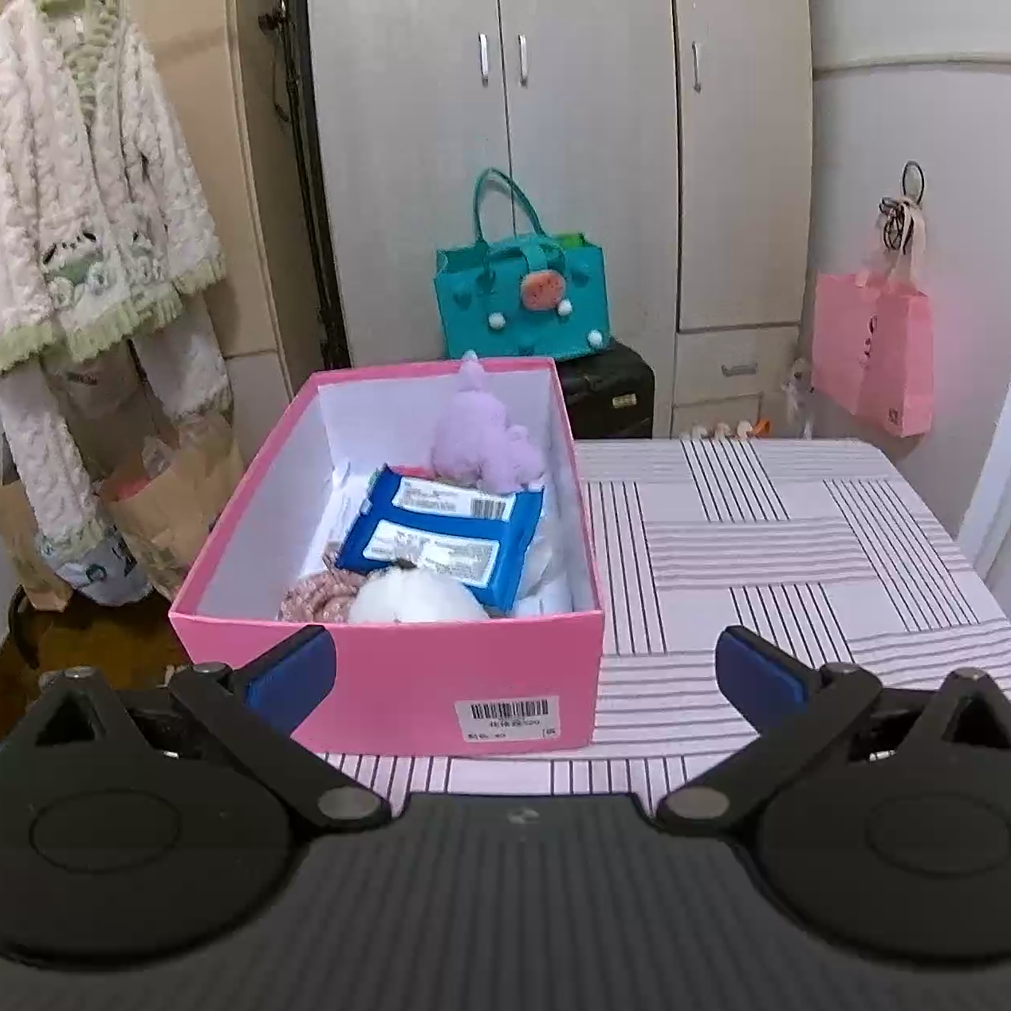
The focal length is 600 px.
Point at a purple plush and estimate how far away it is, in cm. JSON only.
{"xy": [482, 439], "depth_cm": 44.2}
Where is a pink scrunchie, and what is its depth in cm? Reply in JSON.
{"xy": [315, 599], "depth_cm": 35.4}
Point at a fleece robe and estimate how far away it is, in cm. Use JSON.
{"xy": [76, 256], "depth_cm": 64.4}
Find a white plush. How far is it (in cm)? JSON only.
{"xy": [411, 599], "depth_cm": 29.6}
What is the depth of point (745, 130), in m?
1.009
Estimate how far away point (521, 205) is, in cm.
103.3
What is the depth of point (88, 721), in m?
0.070
